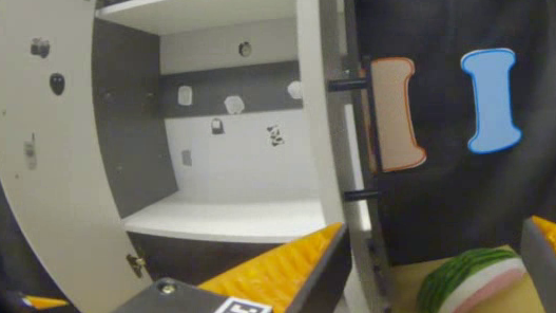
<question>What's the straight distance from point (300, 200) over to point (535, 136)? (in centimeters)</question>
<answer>~70.0 cm</answer>
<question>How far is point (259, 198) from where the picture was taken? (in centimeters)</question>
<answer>About 85.4 cm from the camera.</answer>
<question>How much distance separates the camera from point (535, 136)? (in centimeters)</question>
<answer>Maybe 76.8 cm.</answer>
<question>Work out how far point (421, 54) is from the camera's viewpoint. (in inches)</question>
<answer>Point (421, 54) sits about 30.5 in away.</answer>
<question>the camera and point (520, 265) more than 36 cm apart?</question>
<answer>yep</answer>
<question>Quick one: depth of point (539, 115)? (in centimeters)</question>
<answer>I'd say 74.9 cm.</answer>
